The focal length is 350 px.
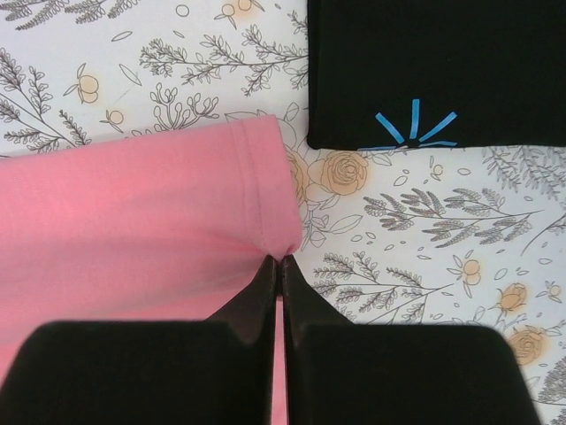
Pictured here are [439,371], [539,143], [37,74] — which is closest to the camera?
[439,371]

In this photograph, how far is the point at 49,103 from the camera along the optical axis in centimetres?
17.6

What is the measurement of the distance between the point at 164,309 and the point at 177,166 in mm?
79

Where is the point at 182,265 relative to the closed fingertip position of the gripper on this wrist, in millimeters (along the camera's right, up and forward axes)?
(-51, -6, 32)

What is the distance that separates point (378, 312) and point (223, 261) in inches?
4.14

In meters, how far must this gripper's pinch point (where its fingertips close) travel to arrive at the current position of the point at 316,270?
0.064

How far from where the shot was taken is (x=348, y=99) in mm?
174

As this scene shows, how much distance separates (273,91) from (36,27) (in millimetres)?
120

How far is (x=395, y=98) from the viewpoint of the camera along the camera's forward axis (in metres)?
0.175

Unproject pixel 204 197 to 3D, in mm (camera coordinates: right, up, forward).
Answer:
(-39, 9, 174)

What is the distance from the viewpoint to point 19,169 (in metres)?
0.173

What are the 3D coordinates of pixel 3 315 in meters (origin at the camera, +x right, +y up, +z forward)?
(-0.149, -0.053, 0.182)

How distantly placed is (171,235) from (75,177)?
0.056m

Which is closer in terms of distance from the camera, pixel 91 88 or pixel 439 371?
pixel 439 371

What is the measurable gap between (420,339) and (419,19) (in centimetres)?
18.2

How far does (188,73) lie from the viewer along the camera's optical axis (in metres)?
0.180

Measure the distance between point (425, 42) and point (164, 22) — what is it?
0.131m

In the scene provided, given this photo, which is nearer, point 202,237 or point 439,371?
point 439,371

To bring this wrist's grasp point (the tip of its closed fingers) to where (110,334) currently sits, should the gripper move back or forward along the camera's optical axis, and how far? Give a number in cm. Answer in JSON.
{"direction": "back", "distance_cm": 11.6}

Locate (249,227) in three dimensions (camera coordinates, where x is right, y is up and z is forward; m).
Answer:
(-0.017, -0.006, 0.176)

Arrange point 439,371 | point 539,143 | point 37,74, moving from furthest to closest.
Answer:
point 539,143
point 37,74
point 439,371

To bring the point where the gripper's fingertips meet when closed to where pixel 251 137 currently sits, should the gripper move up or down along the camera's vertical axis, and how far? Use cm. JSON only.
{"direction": "up", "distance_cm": 5.9}

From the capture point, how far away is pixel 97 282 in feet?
0.596

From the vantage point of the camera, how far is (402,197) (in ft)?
0.671

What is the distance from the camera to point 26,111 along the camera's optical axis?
0.576 ft

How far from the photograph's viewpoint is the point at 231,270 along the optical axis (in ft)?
0.608
